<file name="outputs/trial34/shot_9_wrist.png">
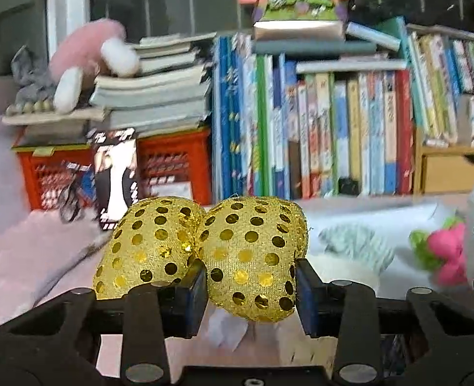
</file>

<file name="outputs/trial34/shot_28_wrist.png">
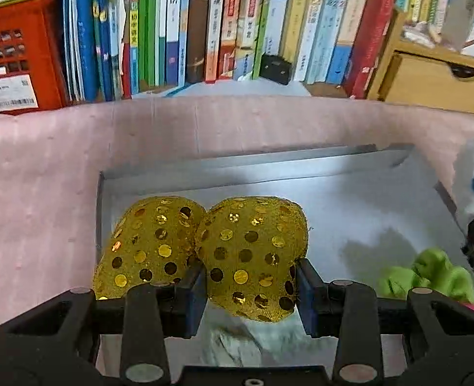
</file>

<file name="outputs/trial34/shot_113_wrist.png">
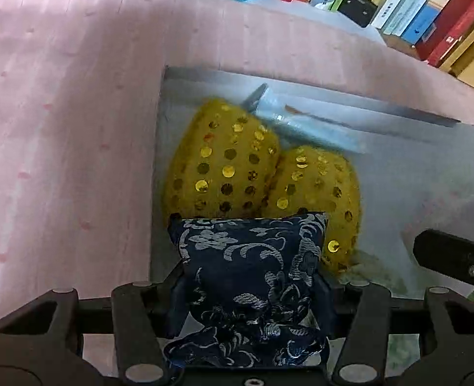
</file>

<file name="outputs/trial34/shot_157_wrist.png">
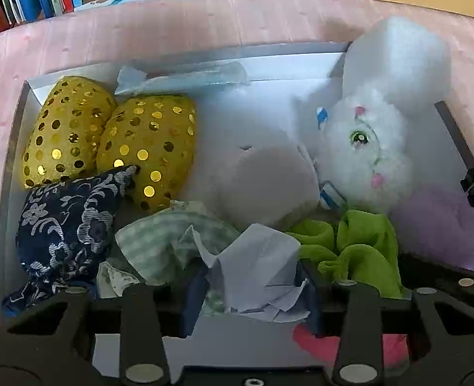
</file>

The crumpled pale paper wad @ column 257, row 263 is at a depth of 13.8 centimetres.
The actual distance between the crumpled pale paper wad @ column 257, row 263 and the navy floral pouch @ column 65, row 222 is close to 9.3 centimetres.
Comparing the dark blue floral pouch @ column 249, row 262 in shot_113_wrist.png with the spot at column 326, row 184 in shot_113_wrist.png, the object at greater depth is the spot at column 326, row 184 in shot_113_wrist.png.
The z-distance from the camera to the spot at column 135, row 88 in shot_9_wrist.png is 55.2 centimetres.
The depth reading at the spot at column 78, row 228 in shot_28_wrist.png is 26.6 centimetres.
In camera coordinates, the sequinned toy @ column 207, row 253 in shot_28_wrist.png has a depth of 14.9 centimetres.
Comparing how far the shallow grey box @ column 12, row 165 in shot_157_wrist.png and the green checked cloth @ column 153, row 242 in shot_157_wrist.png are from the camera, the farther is the shallow grey box.
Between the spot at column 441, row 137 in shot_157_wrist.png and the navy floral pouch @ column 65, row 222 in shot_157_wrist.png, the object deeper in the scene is the spot at column 441, row 137 in shot_157_wrist.png.
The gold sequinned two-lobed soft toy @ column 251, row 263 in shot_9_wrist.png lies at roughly 14.1 centimetres from the camera.
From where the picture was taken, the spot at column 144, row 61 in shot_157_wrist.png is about 23.0 centimetres away.
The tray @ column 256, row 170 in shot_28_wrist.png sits 30.4 centimetres from the camera.
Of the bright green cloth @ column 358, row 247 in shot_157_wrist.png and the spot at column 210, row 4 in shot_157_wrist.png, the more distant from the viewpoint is the spot at column 210, row 4 in shot_157_wrist.png.
